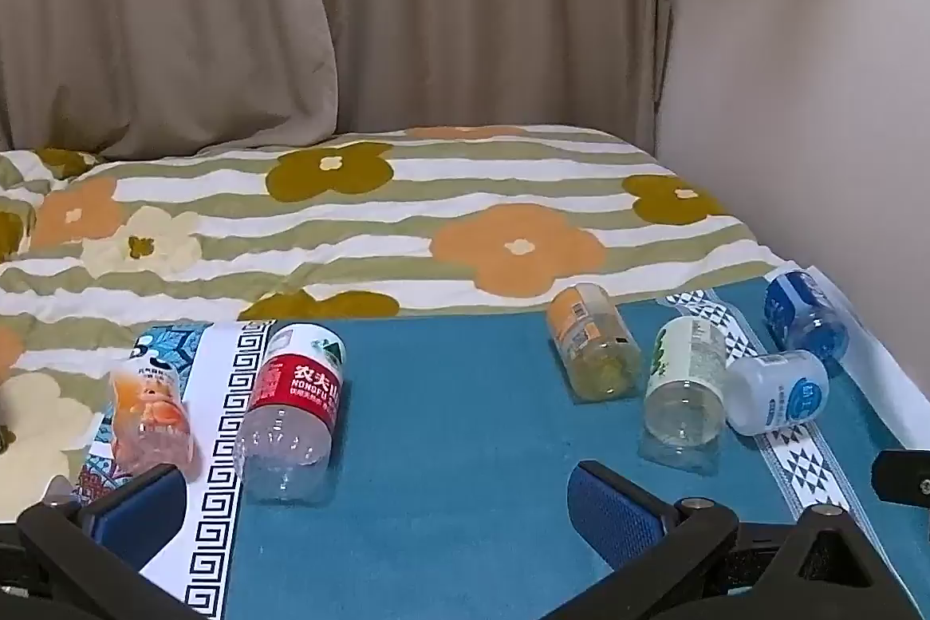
Question: Would cropping away the left half of the photo leave the red-label cup at 293,411 in it?
Answer: no

Question: Passing an item from the spot of the yellow cup at 596,344 to the spot of the white-blue cup at 778,390, which image direction does it move: right or left?
Answer: right

Question: If the yellow cup at 596,344 and the orange-pink cup at 151,411 traded places, would the orange-pink cup at 151,411 then be on the right or left of the yellow cup at 596,344 in the photo?
Answer: right

Question: If the image centre were the origin and the x-axis pointed right, would the orange-pink cup at 151,411's x value be positive or negative?
Answer: negative

